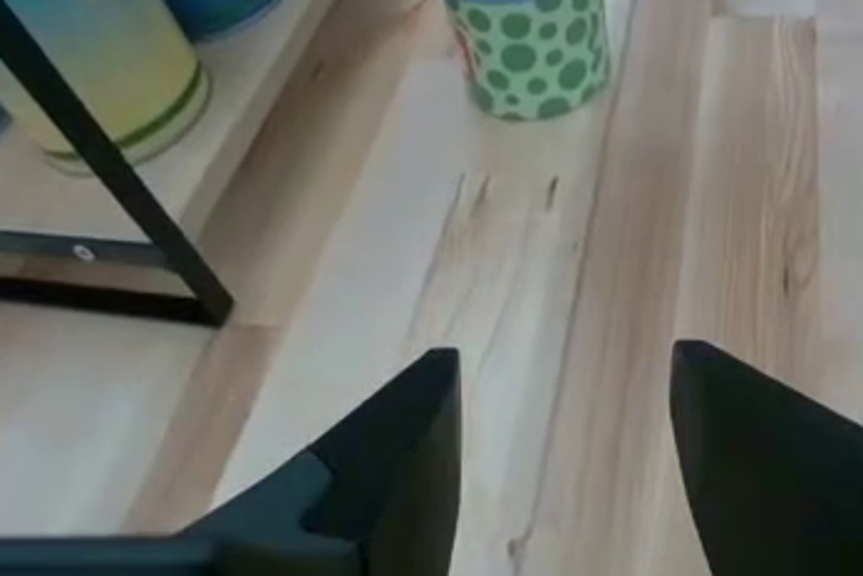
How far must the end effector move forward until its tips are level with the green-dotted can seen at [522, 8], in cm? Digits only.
20.4
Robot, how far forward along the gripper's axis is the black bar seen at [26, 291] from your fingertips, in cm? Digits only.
19.7
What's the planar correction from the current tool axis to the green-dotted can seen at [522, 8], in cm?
right by 0.1 and up by 3.5
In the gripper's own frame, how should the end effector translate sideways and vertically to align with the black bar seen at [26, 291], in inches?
left by 7.7 and down by 2.9
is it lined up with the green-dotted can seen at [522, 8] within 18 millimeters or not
No
